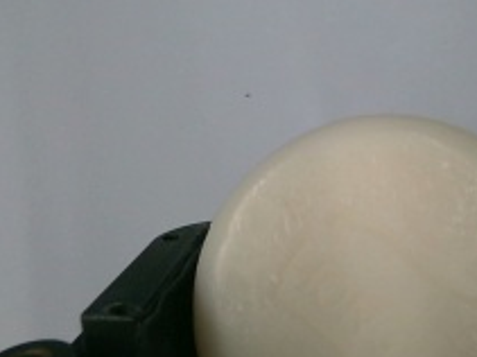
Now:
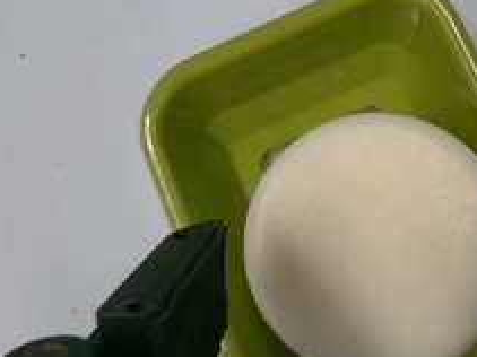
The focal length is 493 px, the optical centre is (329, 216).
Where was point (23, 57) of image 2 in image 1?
[246, 96]
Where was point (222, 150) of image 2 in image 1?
hidden
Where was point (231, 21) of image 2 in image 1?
[443, 108]
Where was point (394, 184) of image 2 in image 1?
out of view
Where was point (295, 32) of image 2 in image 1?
out of view
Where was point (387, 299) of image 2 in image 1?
out of view
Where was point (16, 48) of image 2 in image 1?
[240, 86]
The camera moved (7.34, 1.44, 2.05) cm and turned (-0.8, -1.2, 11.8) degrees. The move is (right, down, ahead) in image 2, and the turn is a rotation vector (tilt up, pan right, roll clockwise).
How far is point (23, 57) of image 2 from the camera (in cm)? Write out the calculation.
Match in image 1: (246, 96)
Lens distortion: small
Corrected for the turn = (246, 96) rotated by (0.8, 1.2, -11.8) degrees = (233, 108)
Shift in x = 233 - 23 = 210 px
Pixels from centre = 233 - 329 = -96 px
Depth = (focal length × move right - pixels from centre × move ahead) / shift = (493 × 7.34 - (-96) × 2.05) / 210 = (3618.62 - (-196.8)) / 210 = 3815.42 / 210 = 18.2 cm
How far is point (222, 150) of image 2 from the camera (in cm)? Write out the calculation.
Match in image 1: hidden, so can't triangulate
Depth ≈ 15.2 cm
